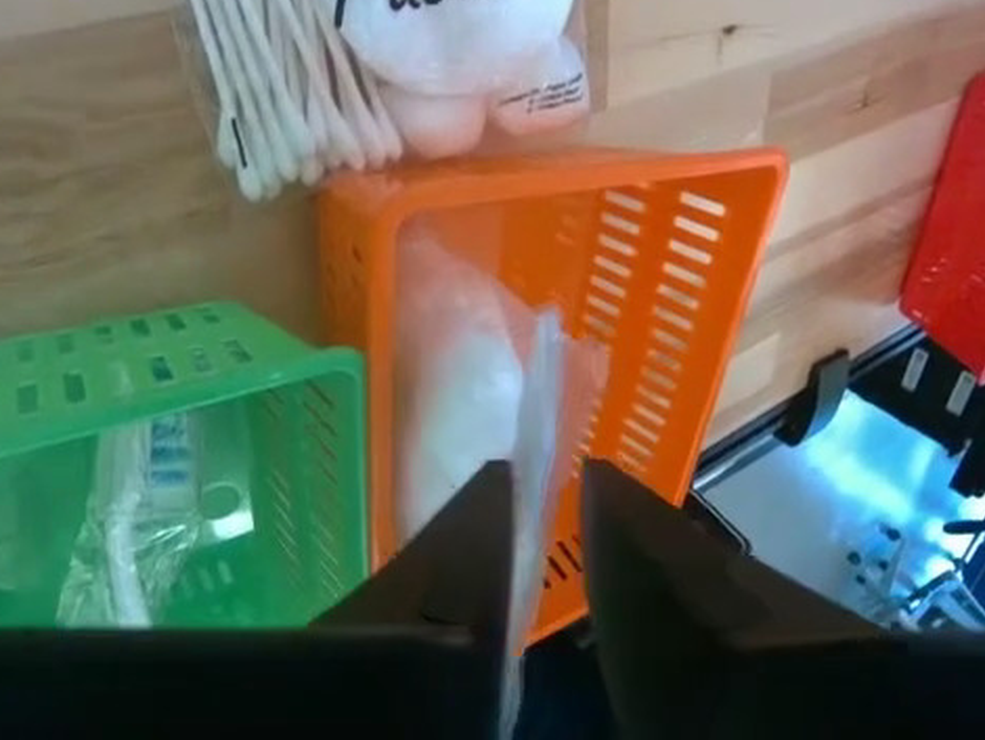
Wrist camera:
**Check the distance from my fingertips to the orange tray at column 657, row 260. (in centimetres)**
About 11.0 centimetres.

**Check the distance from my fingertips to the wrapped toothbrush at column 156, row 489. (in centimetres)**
About 10.1 centimetres.

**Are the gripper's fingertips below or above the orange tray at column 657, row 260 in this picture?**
Below.

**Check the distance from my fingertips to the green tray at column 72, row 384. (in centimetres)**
About 8.5 centimetres.

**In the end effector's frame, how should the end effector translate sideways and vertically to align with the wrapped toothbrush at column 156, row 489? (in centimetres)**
Left by 8.9 centimetres / down by 2.5 centimetres.

